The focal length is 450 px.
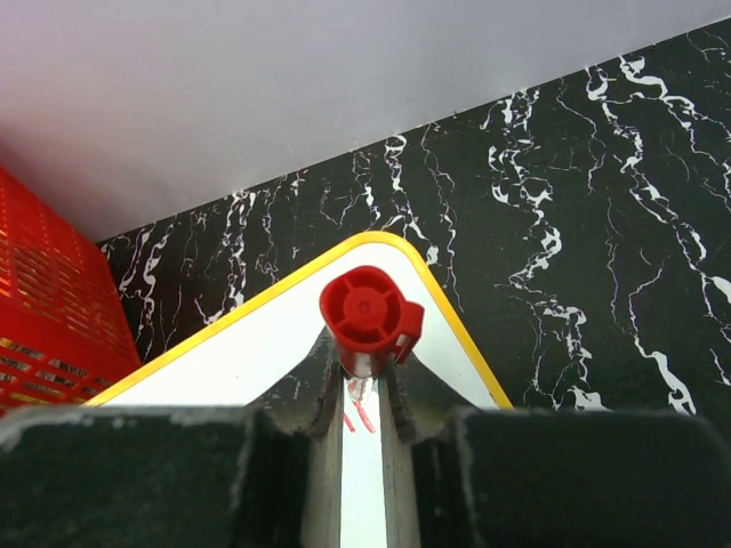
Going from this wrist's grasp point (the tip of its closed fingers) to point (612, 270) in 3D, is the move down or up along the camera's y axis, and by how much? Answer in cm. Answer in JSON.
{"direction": "up", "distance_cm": 2.6}

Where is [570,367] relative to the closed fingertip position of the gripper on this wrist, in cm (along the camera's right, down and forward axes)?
(15.1, 4.6, 18.2)

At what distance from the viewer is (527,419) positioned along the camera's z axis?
3.4 cm

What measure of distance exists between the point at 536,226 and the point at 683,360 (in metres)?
0.16

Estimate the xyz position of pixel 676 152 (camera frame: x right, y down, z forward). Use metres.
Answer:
(0.267, -0.110, 0.385)

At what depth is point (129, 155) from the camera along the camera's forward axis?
540mm

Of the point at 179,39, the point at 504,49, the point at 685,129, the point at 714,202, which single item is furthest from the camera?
the point at 504,49

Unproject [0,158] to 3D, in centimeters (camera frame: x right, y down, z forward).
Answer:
(-43.8, -14.3, 52.4)

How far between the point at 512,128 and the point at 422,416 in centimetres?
45.9

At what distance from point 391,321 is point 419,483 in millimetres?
37

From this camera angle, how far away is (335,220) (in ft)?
1.65

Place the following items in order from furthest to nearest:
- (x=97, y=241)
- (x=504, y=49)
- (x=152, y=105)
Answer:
(x=97, y=241)
(x=152, y=105)
(x=504, y=49)

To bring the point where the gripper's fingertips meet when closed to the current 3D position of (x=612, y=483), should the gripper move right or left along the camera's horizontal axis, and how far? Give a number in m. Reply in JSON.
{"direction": "right", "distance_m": 0.019}

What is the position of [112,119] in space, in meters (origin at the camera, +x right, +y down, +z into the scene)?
(-0.288, -0.178, 0.495)

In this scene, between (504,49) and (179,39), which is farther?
(504,49)

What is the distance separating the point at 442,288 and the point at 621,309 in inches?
5.69

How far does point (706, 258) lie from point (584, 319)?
0.10 metres

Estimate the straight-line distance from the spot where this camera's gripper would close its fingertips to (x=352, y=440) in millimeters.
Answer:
91

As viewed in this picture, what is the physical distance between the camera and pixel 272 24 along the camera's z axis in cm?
41.9

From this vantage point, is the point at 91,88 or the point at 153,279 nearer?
the point at 91,88

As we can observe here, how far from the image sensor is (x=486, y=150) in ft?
1.54

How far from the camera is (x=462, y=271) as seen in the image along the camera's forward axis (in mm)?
408

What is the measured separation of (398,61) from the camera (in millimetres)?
461

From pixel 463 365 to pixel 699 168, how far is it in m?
0.31

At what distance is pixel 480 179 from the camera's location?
453 mm

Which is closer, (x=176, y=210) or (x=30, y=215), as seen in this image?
(x=30, y=215)

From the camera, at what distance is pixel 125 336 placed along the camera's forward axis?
0.50 meters
